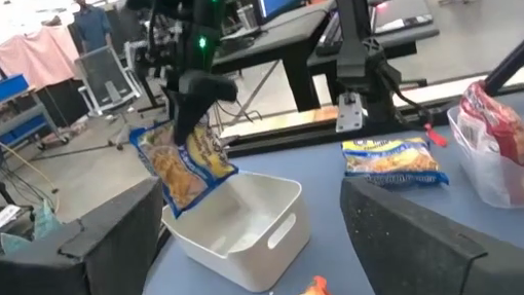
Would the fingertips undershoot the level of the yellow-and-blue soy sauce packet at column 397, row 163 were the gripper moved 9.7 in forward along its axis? Yes.
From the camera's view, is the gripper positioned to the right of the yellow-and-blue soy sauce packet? No.
